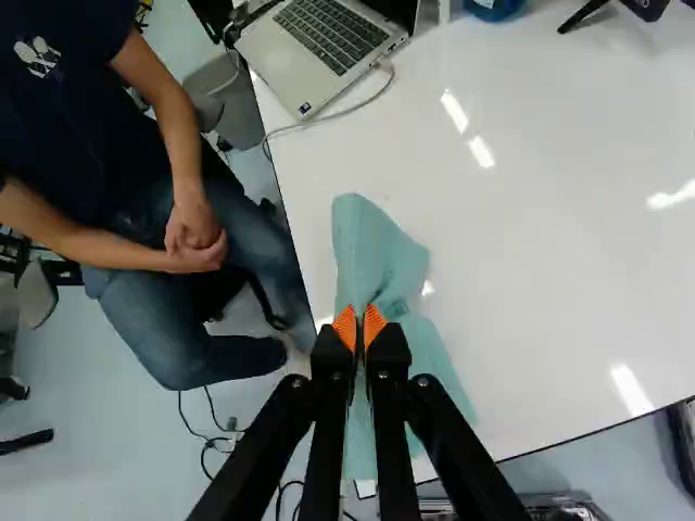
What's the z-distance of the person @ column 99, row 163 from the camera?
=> 540 millimetres
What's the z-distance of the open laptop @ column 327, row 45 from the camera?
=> 443 millimetres
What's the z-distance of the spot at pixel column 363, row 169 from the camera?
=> 362 millimetres
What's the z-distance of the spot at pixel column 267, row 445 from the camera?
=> 95 millimetres
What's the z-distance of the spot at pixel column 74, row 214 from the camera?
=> 565 millimetres
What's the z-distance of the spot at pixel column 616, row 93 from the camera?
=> 293 millimetres
